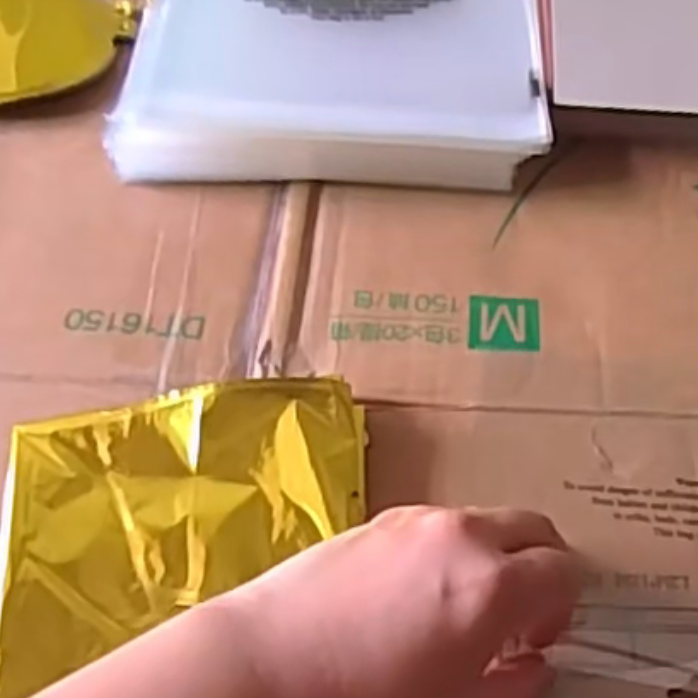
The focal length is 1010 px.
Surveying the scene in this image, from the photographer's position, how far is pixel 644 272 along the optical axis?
496mm

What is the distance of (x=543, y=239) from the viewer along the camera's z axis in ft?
1.679

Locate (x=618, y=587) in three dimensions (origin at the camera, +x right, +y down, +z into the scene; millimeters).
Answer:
(108, 96, 394)

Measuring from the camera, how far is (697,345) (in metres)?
0.465

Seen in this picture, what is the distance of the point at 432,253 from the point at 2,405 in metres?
0.212

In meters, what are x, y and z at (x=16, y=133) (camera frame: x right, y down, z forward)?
(-0.180, -0.117, 0.585)

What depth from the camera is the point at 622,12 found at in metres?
0.582

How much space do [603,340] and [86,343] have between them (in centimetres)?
24.2

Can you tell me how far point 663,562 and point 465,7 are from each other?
349 millimetres

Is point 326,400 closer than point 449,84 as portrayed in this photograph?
Yes

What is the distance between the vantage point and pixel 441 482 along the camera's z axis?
0.428 m

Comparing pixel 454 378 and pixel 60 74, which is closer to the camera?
pixel 454 378

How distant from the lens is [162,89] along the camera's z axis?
0.536 m

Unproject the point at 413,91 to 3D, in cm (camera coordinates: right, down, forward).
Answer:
(3.6, -13.8, 54.8)

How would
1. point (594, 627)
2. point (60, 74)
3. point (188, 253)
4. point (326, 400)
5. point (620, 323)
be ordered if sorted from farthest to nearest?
point (60, 74) → point (188, 253) → point (620, 323) → point (326, 400) → point (594, 627)

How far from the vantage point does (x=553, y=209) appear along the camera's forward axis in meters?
0.525

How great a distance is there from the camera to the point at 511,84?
0.542 m

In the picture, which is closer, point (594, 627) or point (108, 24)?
point (594, 627)

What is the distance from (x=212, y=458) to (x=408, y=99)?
232mm

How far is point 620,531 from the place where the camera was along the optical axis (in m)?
0.409

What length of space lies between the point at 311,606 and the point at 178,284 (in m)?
0.242

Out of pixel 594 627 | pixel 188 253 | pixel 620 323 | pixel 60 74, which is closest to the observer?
pixel 594 627

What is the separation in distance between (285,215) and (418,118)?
0.283 feet
